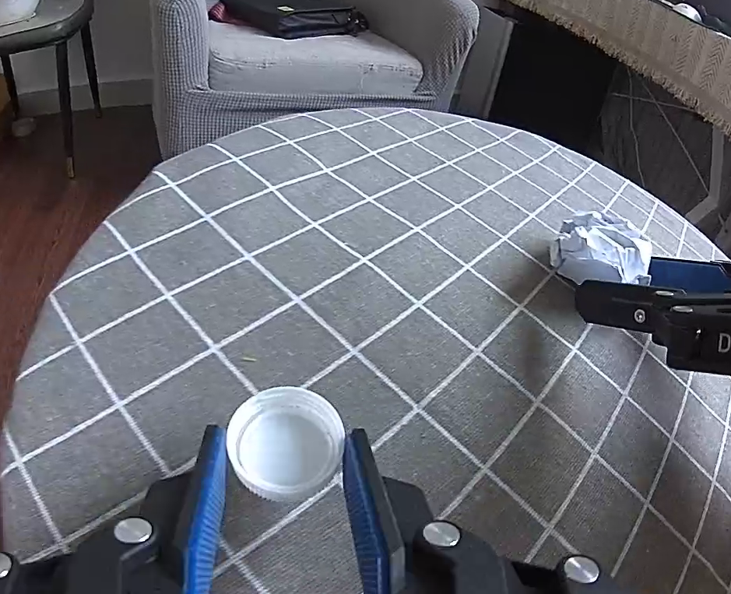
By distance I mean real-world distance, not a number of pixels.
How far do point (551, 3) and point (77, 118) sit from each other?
5.059 feet

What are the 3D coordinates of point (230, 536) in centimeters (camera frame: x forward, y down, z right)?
(12.2, 6.9, -3.7)

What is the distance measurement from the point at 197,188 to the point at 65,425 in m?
0.141

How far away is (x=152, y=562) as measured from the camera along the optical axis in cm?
6.5

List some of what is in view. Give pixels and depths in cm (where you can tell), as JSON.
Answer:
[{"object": "cloth-covered sideboard", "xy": [678, 31]}, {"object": "grey checked cloth", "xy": [367, 272], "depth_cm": 21.2}, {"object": "grey armchair", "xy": [301, 69], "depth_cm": 90.8}, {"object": "white plastic lid", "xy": [286, 441], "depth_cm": 12.4}]

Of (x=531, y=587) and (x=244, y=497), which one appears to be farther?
(x=244, y=497)

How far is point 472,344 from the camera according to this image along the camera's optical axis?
19.5 centimetres

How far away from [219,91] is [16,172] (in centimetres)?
72.3

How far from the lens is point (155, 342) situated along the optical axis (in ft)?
0.535

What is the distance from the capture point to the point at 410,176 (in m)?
0.283

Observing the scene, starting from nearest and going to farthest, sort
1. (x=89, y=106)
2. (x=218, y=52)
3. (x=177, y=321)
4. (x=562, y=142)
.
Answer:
(x=177, y=321) < (x=218, y=52) < (x=89, y=106) < (x=562, y=142)

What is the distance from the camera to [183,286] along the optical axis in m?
0.184

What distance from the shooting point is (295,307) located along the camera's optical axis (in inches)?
7.47

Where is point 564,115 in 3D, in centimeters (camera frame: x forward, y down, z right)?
(151.3, -63.7, 72.3)

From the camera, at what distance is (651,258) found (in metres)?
0.235

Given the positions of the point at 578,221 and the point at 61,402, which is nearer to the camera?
the point at 61,402

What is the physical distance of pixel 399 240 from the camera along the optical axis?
23.4 cm

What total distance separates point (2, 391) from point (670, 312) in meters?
0.882
